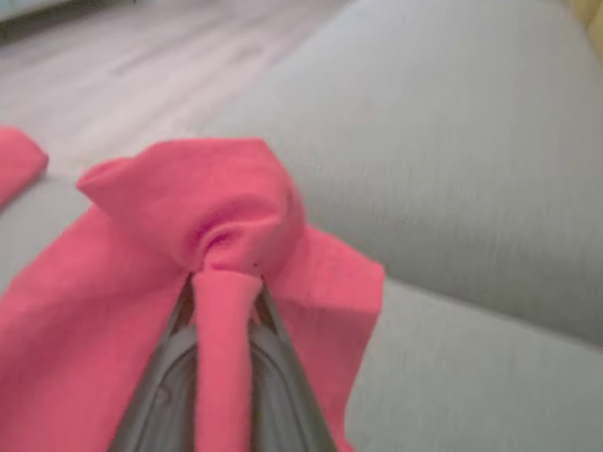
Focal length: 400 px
Query: Pixel x=202, y=21 is how far from pixel x=348, y=55? Use millimetres. Tell me briefly.
Result: Looks like 1947 mm.
Query: Depth to pixel x=348, y=55, please. Use millimetres. Tell me briefly.
Result: 710 mm.
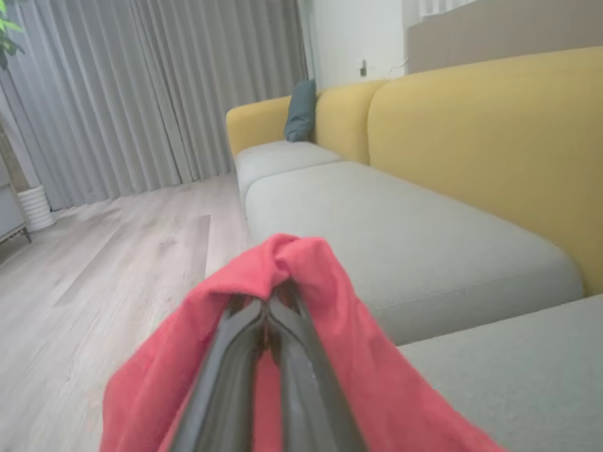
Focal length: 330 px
Query: Pixel x=323, y=69 is how far from pixel x=203, y=11? Use millimetres. Tell me briefly.
Result: Looks like 1380 mm.
Query: Depth to pixel x=178, y=153, please. Use millimetres. Tell me briefly.
Result: 3502 mm.
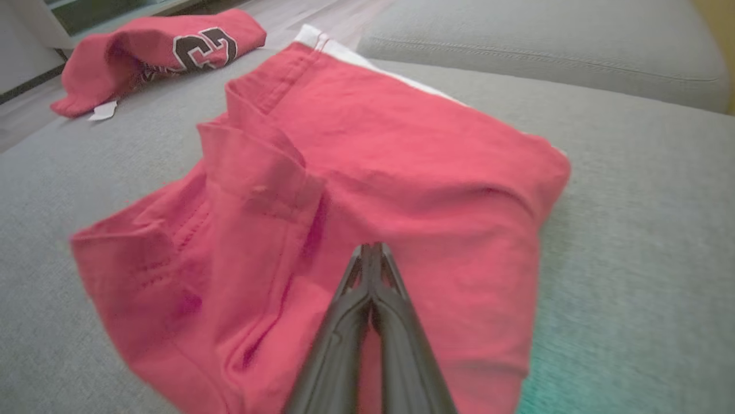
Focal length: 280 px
Query: Pixel x=118, y=191 is how far from pixel x=340, y=73? Use millimetres. Tell me briefly.
Result: Looks like 188 mm.
Query: Depth to pixel x=66, y=386, please. Use millimetres. Tell me briefly.
Result: 128 mm.
